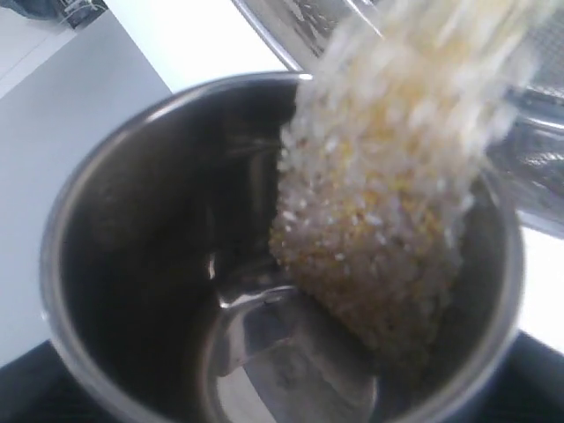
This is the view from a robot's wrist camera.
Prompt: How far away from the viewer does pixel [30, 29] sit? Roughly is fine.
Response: 239cm.

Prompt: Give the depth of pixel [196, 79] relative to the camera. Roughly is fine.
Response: 51cm.

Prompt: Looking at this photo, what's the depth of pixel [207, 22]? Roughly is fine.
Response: 35cm.

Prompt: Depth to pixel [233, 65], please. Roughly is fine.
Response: 39cm.

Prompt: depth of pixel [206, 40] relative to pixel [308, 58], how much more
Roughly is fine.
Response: 20cm.

